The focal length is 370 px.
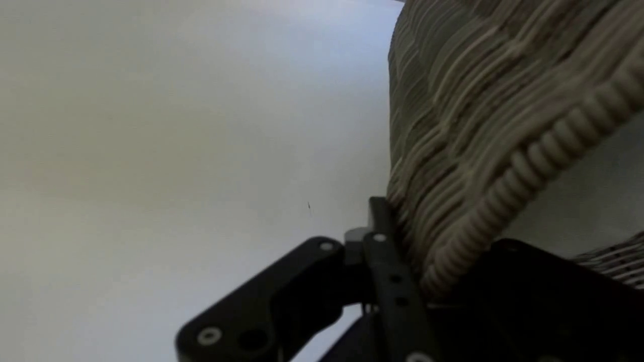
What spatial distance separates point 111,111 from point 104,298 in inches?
16.98

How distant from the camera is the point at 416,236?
11.7cm

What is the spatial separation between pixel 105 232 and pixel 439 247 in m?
0.661

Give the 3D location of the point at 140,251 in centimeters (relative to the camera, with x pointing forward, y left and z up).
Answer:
(61.5, 30.6, -11.4)

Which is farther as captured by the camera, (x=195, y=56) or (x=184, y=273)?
(x=195, y=56)

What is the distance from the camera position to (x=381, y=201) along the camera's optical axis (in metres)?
0.159

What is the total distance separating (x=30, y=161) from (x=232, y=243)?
1.311ft

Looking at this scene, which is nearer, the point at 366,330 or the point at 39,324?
the point at 366,330

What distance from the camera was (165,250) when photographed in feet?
2.058

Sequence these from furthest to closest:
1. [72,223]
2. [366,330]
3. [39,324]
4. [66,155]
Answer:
[66,155] → [72,223] → [39,324] → [366,330]

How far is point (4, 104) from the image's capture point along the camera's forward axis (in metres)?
0.743

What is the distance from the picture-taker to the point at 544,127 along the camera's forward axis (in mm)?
79

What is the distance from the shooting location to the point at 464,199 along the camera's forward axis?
0.099m

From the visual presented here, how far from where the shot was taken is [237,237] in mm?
688

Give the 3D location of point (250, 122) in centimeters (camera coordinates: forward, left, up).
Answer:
(89.6, 17.9, 14.6)

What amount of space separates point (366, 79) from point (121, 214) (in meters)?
0.796

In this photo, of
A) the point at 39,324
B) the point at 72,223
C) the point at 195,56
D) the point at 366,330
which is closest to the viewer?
the point at 366,330

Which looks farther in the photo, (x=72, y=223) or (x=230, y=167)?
(x=230, y=167)

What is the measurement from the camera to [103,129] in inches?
30.05

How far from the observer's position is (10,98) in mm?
754

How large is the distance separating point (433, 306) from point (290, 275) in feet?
0.129

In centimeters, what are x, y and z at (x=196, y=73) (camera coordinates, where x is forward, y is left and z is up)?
(95.7, 32.9, 28.4)

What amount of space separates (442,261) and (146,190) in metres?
0.701
